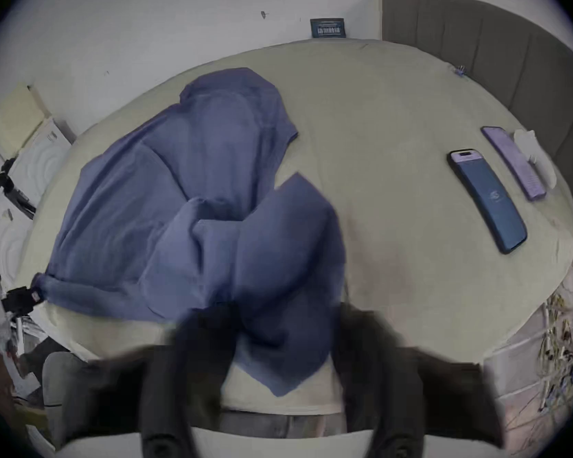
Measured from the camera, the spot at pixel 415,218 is 6 in away.
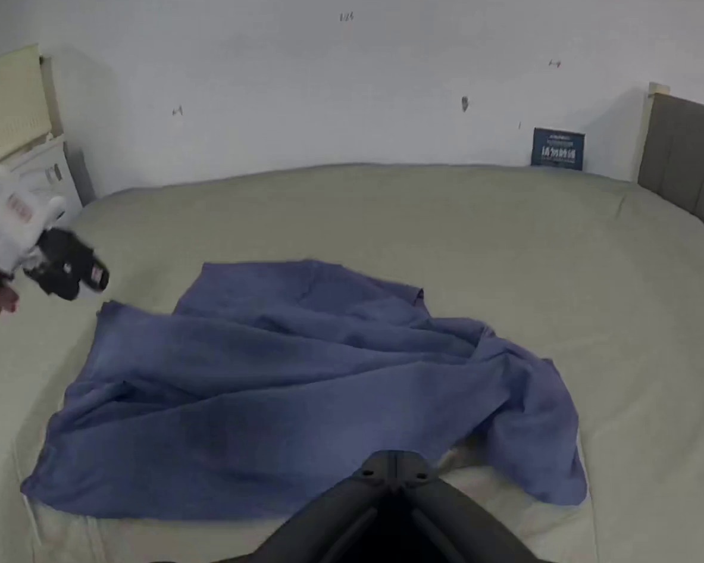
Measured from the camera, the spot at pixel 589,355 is 12 in away.
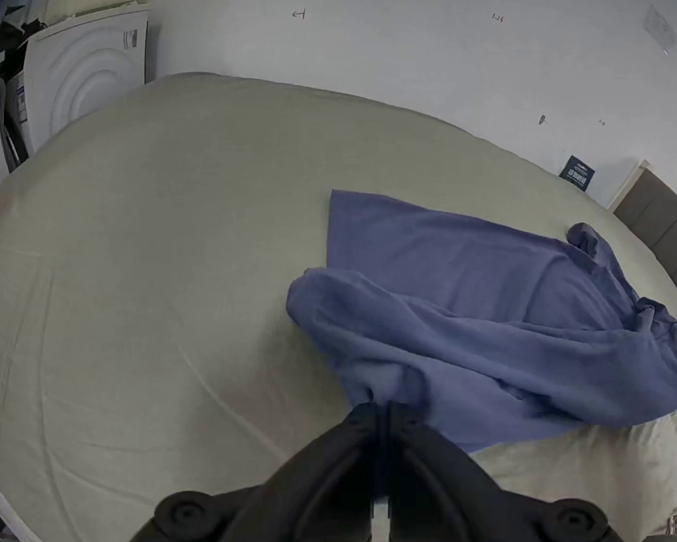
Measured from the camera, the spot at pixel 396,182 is 15 in away.
